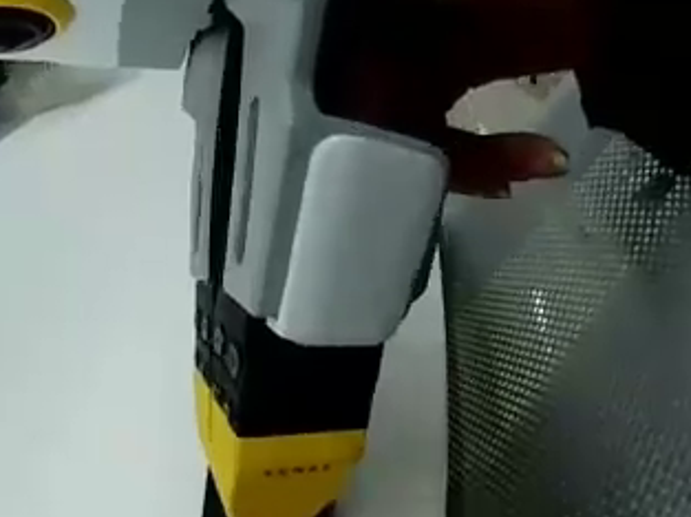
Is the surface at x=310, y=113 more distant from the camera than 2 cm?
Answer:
Yes
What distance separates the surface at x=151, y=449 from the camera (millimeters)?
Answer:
143 mm, roughly.
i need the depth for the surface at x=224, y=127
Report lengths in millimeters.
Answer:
92 mm.
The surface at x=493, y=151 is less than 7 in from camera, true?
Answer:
Yes
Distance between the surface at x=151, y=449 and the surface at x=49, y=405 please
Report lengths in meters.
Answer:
Around 0.051 m, point to point.
